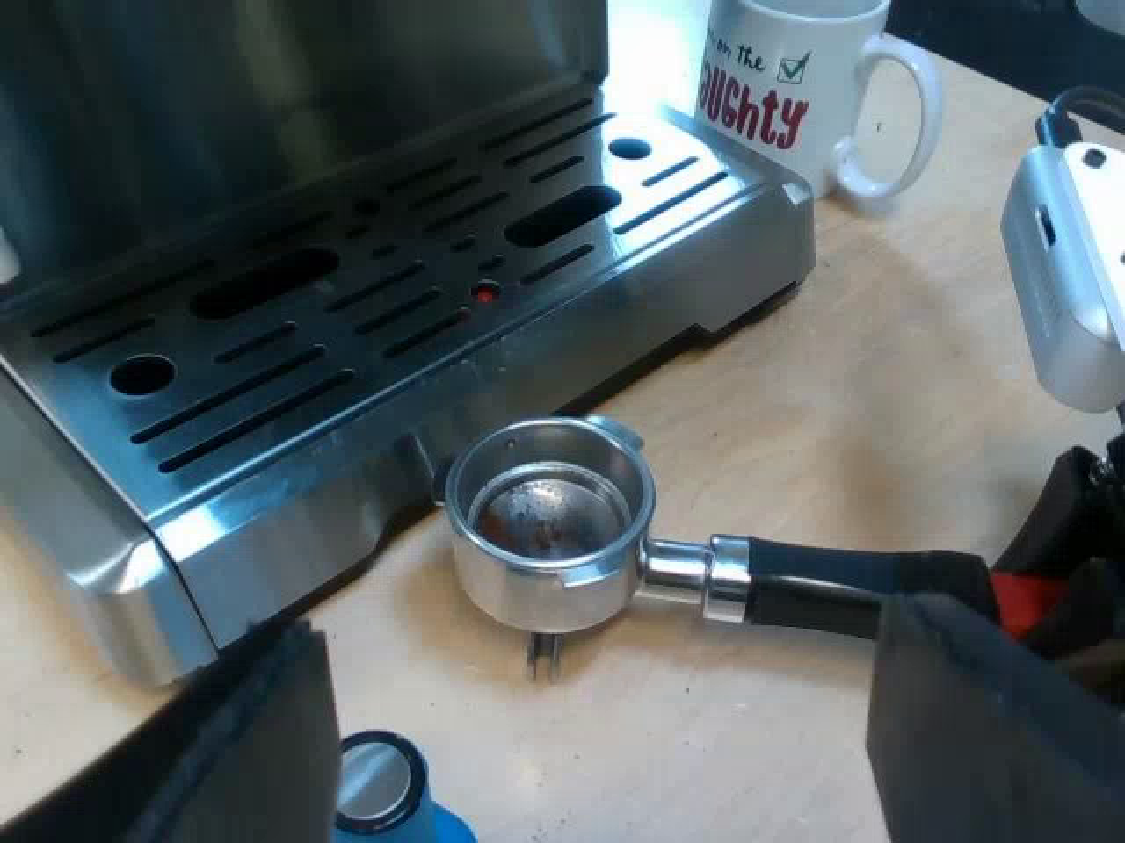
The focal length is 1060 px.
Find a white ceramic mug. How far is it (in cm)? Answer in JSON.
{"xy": [827, 88], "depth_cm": 48.9}
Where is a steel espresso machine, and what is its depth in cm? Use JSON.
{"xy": [352, 317], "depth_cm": 36.2}
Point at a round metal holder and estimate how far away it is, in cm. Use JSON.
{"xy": [545, 527], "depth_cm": 31.3}
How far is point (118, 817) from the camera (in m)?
0.077
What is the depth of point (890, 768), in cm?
11.6
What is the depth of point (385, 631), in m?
0.341
